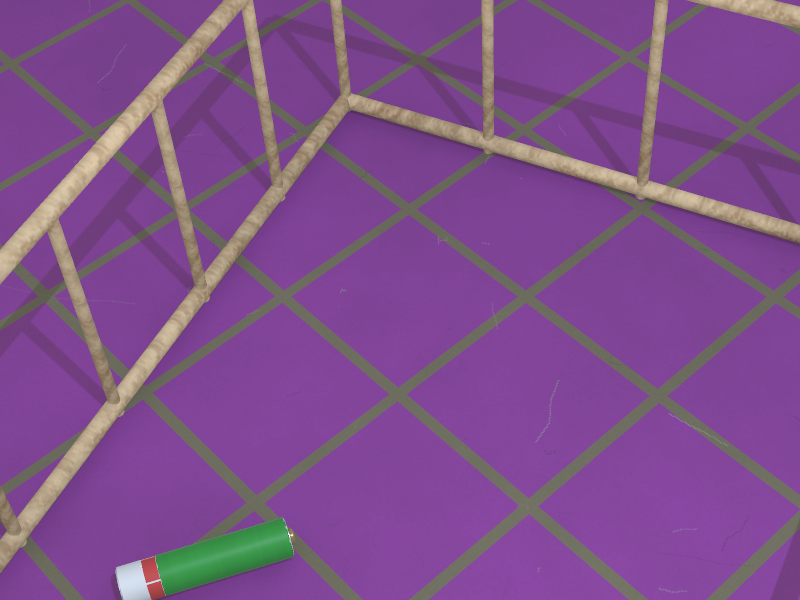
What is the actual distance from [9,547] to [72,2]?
236 mm

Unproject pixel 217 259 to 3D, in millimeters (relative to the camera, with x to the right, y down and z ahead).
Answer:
(-55, -12, 424)

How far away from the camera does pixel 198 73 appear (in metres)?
0.490

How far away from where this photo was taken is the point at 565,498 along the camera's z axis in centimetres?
37.0

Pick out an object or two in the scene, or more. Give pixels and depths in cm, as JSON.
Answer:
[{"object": "battery", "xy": [206, 561], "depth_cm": 35.2}]

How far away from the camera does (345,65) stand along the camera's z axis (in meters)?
0.458

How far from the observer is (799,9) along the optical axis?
14.36 inches

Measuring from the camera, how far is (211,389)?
1.311ft

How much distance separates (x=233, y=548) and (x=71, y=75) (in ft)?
0.694

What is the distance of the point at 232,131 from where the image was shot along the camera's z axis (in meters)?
0.470

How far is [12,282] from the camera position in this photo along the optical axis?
43.1 centimetres

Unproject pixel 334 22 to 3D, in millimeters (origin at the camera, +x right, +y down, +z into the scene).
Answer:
(-21, -88, 445)

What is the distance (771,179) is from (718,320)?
6.2 centimetres

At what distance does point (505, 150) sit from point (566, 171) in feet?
0.069

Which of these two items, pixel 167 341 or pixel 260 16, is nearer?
pixel 167 341

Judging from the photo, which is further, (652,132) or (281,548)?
(652,132)

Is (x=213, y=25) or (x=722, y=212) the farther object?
(x=722, y=212)

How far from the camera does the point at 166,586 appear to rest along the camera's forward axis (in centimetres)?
35.1
